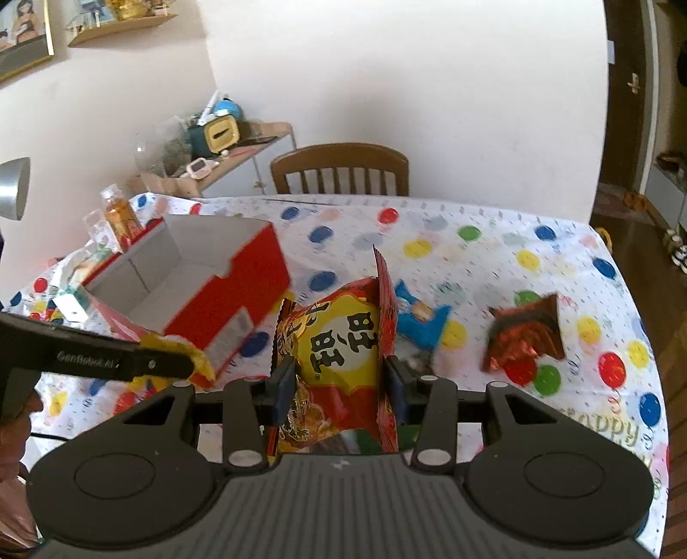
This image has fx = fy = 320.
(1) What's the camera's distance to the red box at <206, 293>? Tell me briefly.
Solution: The red box at <206, 293> has a depth from the camera of 12.8 inches.
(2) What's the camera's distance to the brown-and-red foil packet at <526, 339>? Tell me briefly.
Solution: The brown-and-red foil packet at <526, 339> has a depth from the camera of 11.0 inches.
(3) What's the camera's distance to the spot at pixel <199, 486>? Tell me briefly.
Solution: The spot at pixel <199, 486> has a depth from the camera of 1.8 inches.
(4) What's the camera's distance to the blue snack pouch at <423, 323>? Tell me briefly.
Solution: The blue snack pouch at <423, 323> has a depth from the camera of 13.2 inches.
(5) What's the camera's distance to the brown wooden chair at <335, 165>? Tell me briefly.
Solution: The brown wooden chair at <335, 165> has a depth from the camera of 36.4 inches.
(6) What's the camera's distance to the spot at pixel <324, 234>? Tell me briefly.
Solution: The spot at pixel <324, 234> has a depth from the camera of 22.2 inches.
